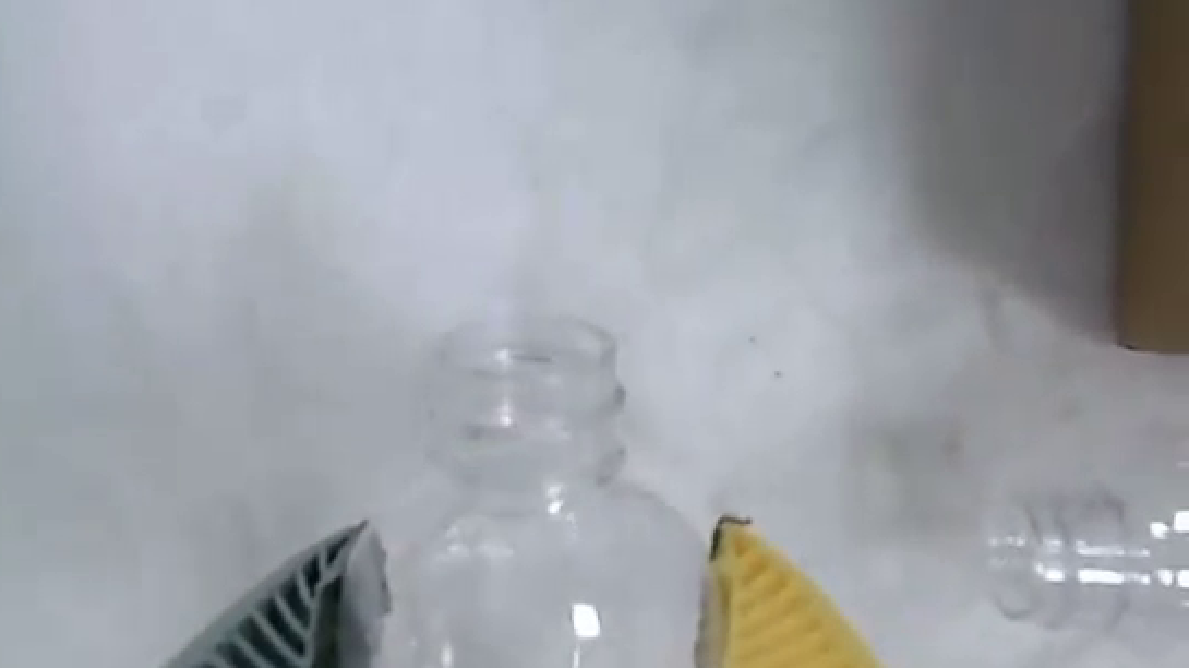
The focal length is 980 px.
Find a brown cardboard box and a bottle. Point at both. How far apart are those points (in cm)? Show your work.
Brown cardboard box: at (1153, 319), depth ≈ 14.8 cm
Bottle: at (1094, 555), depth ≈ 15.5 cm
Difference in the image plane ≈ 3.7 cm
Depth difference = 15.5 − 14.8 = 0.7 cm
Total distance = √(difference in the image plane² + depth difference²) = √(3.7² + 0.7²) = 3.8 cm
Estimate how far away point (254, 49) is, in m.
0.166
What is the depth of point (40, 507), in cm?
16.8
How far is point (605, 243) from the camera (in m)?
0.161
